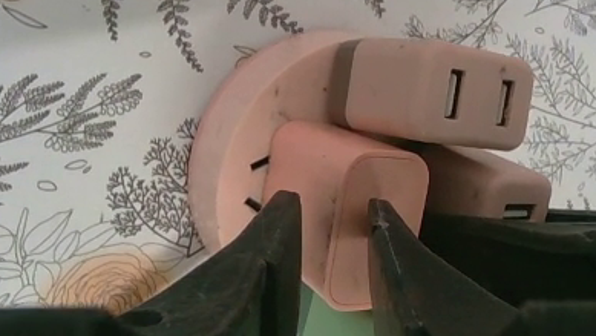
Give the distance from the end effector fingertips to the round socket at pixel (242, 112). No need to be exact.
5 cm
